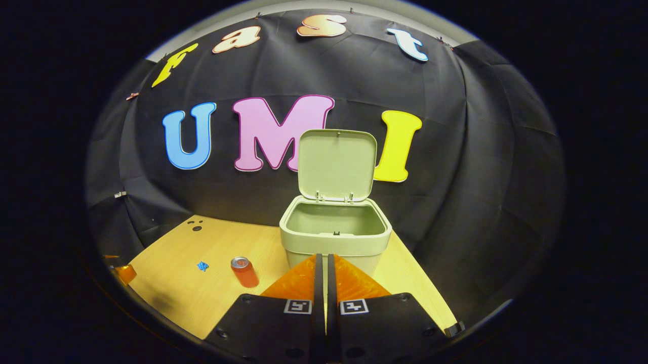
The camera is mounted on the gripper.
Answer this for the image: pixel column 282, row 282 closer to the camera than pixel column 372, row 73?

yes

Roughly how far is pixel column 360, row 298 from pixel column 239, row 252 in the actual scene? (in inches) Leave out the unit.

23.3

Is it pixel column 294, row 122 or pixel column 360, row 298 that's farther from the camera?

pixel column 294, row 122

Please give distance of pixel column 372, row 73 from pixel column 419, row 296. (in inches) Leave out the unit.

32.2

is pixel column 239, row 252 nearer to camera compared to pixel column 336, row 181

no

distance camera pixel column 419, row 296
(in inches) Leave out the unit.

12.0

